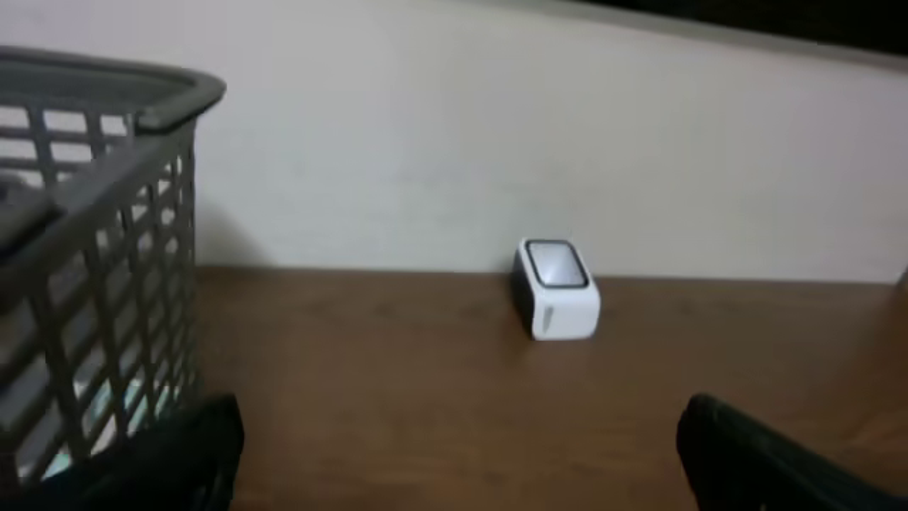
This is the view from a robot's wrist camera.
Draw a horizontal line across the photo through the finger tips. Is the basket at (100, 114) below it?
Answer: no
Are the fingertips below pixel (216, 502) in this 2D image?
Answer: no
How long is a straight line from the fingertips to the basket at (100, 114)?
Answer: approx 38.0 cm
